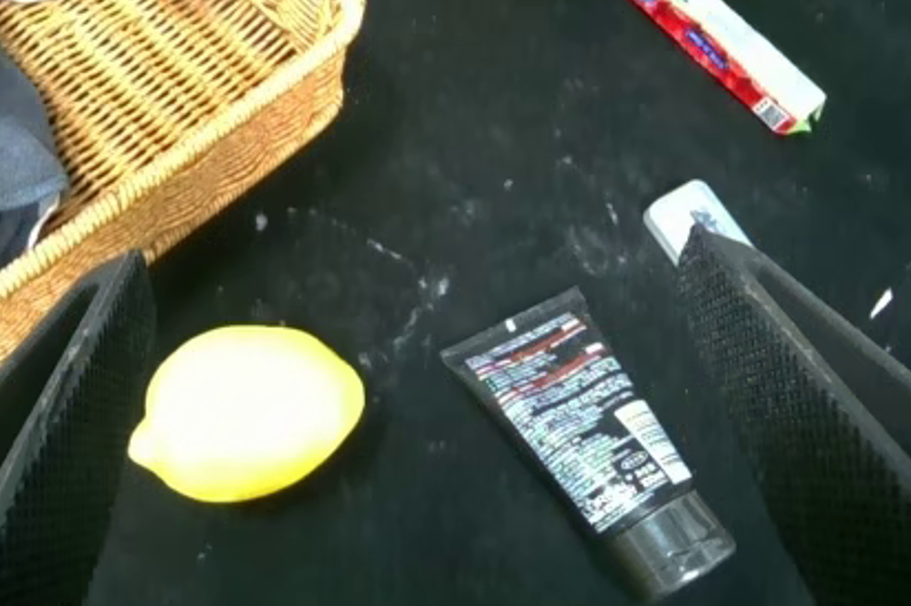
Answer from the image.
For the lemon at (248, 410), is its width over 0.1 m? True or false?
false
Estimate the distance between the camera and the lemon at (248, 410). Answer in metres. Answer in a sentence.
The camera is separated from the lemon at (248, 410) by 0.255 m.
